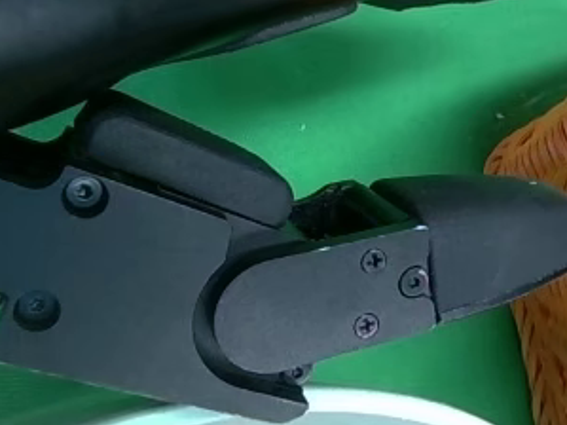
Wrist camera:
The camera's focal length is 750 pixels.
Comparing how far the spot at [29, 350] and the spot at [251, 63] are from the camera, the nearer is the spot at [29, 350].
Of the spot at [566, 369] and the spot at [387, 260], the one sitting further away is the spot at [566, 369].
Comparing the spot at [292, 183] with the spot at [401, 260], the object at greater depth is the spot at [292, 183].
The spot at [285, 128] has a depth from the camera of 8 inches.
The actual distance between the spot at [566, 369] and the spot at [401, 260] is close to 6 inches.
